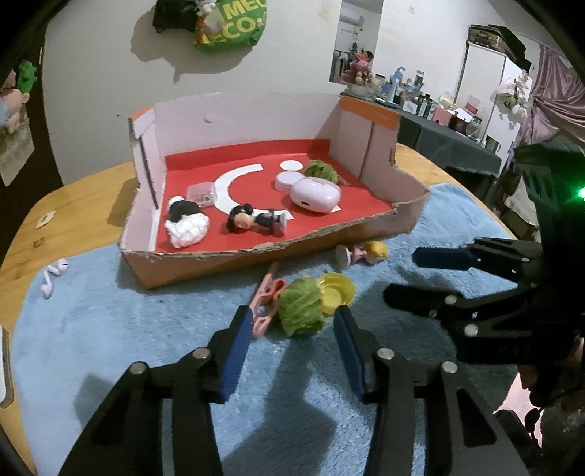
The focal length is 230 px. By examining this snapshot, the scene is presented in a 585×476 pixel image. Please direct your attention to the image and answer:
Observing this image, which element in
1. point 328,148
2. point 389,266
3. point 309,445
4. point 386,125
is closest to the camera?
point 309,445

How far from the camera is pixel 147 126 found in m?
0.176

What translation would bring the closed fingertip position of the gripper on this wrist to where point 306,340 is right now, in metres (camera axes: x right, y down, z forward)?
(0.009, 0.023, 0.012)

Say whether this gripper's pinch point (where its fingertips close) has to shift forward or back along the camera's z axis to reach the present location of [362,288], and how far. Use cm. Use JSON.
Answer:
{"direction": "forward", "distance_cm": 4.5}

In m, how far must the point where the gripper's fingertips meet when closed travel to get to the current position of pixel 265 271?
0.056

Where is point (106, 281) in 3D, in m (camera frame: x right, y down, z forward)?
(-0.167, 0.025, 0.148)

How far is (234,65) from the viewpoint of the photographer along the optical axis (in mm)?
833

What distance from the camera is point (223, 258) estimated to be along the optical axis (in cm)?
13.8

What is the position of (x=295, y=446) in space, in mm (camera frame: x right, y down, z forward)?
(2, 110, 94)

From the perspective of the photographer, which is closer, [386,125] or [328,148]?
[386,125]

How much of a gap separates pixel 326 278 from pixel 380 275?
0.176ft

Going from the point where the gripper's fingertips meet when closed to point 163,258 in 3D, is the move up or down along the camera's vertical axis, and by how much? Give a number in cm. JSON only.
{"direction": "up", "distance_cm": 3.2}

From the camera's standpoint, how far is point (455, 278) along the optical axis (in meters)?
0.192

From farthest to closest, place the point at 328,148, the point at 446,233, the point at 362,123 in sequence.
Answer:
the point at 328,148 → the point at 362,123 → the point at 446,233

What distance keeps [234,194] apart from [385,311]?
0.658 ft

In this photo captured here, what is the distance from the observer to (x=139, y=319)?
0.439 feet

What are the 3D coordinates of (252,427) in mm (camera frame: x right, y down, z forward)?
(-23, 100, 100)

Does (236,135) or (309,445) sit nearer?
(309,445)

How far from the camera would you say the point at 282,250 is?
16.3 centimetres

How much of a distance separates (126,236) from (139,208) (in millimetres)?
47

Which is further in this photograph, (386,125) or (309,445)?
(386,125)

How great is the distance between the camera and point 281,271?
0.585 feet

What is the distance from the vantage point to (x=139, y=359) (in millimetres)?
114

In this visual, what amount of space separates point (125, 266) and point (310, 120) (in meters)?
0.312

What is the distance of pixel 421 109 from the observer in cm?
104.3

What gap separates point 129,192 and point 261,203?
20.8 centimetres

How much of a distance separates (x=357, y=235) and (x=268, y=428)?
0.522ft
